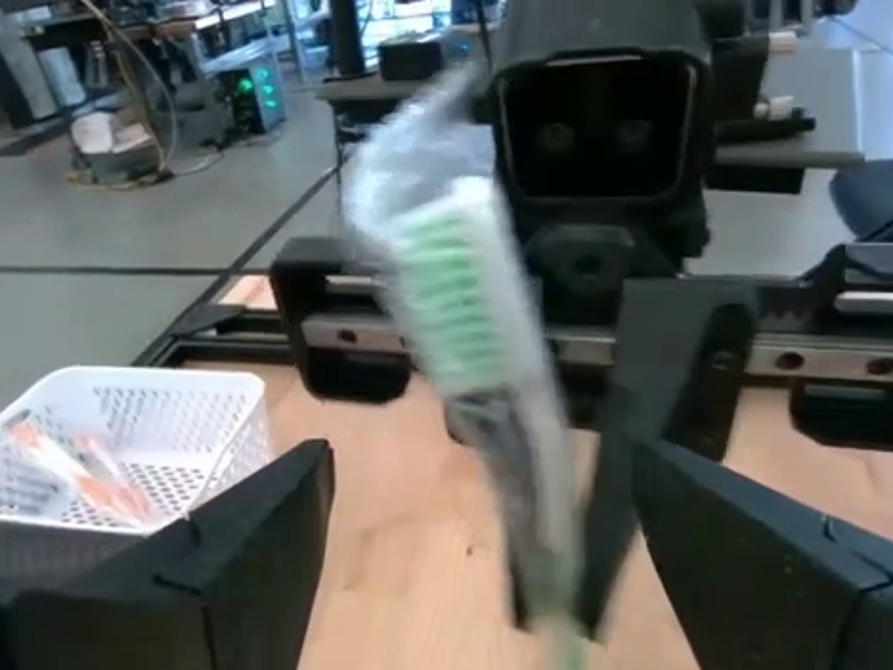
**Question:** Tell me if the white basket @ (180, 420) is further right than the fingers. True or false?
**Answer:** false

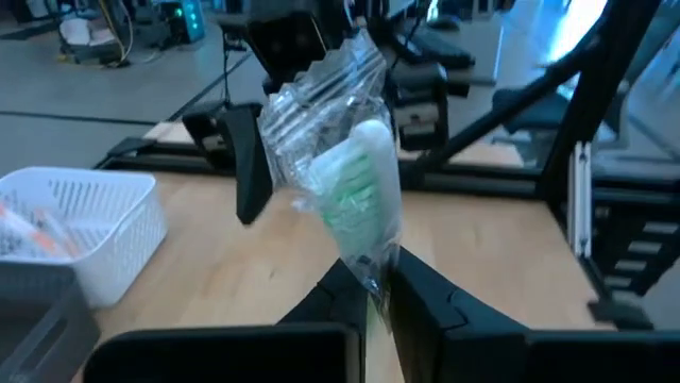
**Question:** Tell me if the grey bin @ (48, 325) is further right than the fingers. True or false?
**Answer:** false

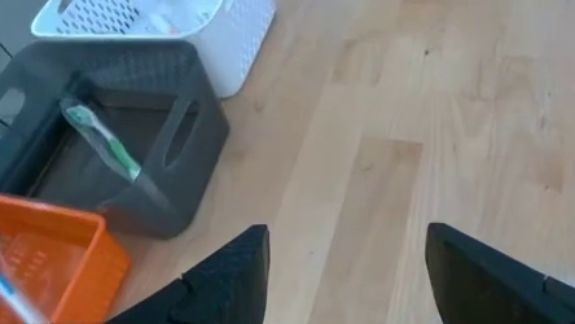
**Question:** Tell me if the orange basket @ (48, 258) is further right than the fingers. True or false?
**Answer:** false

